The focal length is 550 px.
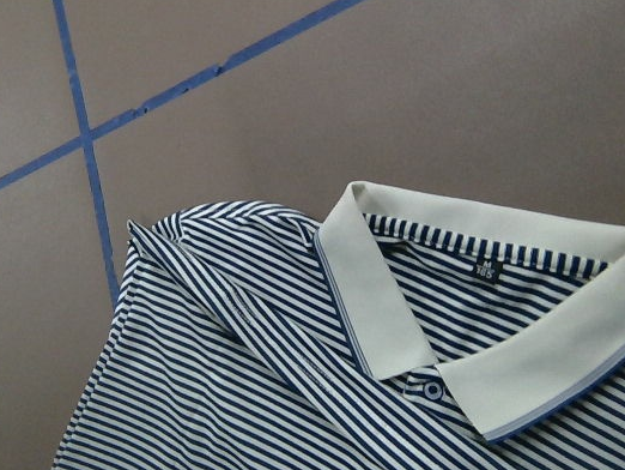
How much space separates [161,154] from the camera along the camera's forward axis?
1.359 feet

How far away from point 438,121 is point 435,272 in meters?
0.09

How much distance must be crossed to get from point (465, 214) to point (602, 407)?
0.12 meters

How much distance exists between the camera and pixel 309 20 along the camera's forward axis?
38.6 cm

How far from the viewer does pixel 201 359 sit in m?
0.37

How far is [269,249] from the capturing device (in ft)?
1.20

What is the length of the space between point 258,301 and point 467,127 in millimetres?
170

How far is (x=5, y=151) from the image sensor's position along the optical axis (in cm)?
47.3

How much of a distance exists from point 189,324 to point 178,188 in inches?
3.95

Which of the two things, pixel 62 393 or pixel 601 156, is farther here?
pixel 62 393

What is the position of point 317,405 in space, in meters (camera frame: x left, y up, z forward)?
(-0.003, -0.101, 0.325)

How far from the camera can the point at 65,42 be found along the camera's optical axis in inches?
18.38

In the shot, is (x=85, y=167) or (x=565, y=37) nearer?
(x=565, y=37)

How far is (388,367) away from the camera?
32.6cm

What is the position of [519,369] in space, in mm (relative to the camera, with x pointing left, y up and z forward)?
(-112, -73, 303)

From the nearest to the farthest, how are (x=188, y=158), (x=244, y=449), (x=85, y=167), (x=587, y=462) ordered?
(x=587, y=462), (x=244, y=449), (x=188, y=158), (x=85, y=167)

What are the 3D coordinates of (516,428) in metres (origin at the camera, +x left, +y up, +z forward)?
(-0.109, -0.103, 0.297)

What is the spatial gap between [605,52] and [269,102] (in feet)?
0.67

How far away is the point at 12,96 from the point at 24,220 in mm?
115

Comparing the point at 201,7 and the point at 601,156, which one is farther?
the point at 201,7

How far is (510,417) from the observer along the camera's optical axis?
299 millimetres

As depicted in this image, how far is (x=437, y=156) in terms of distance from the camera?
1.119ft

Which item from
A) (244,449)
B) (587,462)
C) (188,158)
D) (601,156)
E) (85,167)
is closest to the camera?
(587,462)
